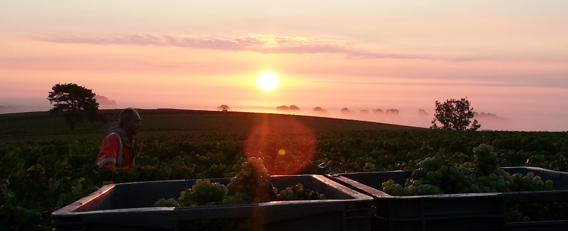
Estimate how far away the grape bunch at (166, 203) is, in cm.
306.1
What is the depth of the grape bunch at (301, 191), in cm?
318.6
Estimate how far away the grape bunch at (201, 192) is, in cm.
304.7
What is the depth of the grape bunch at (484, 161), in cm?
395.3
